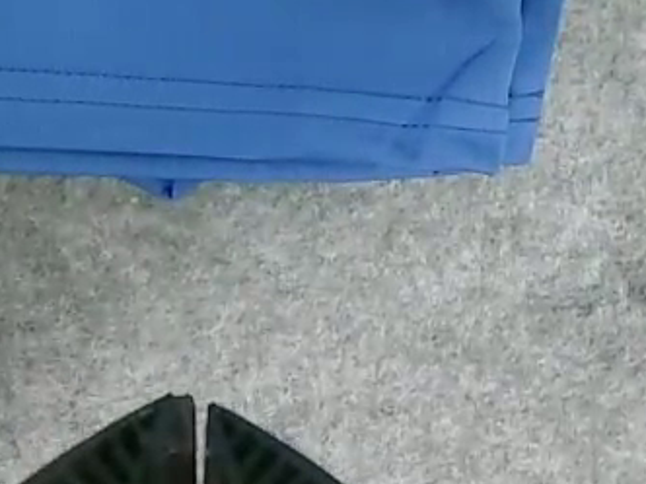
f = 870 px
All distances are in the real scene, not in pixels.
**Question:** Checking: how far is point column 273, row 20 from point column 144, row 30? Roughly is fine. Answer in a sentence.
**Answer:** Point column 273, row 20 and point column 144, row 30 are 0.03 meters apart.

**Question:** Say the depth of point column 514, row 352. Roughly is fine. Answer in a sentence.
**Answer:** Looking through the camera, point column 514, row 352 is about 0.27 meters away.

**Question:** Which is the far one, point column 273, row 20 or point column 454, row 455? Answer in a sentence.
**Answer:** Of the two, point column 273, row 20 and point column 454, row 455, the farther is point column 454, row 455.

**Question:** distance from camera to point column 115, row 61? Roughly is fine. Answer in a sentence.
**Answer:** Along the camera's viewing axis, point column 115, row 61 is 0.20 meters out.

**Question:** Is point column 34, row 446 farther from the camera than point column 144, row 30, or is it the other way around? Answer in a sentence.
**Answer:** Between point column 34, row 446 and point column 144, row 30, the greater distance from the camera belongs to point column 34, row 446.

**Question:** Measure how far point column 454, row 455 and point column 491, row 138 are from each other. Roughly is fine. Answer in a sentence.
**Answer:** Point column 454, row 455 and point column 491, row 138 sit about 0.11 meters from each other.

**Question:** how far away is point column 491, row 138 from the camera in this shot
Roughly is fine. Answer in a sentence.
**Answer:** Looking through the camera, point column 491, row 138 is about 0.22 meters away.

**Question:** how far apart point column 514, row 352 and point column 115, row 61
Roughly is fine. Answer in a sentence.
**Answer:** The distance of point column 514, row 352 from point column 115, row 61 is about 0.15 meters.

